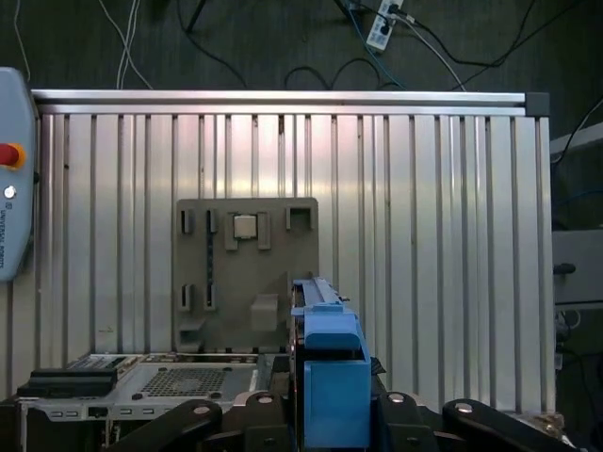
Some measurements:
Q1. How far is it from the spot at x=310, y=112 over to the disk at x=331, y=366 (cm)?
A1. Approximately 50.0 centimeters.

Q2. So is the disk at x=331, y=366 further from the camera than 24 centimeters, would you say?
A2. Nope.

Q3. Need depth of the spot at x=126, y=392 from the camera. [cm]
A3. Approximately 40.1 centimeters.

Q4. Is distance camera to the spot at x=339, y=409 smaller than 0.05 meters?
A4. Nope.

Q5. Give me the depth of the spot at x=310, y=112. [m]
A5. Approximately 0.565 meters.

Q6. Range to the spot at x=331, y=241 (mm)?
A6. Approximately 561 millimeters.

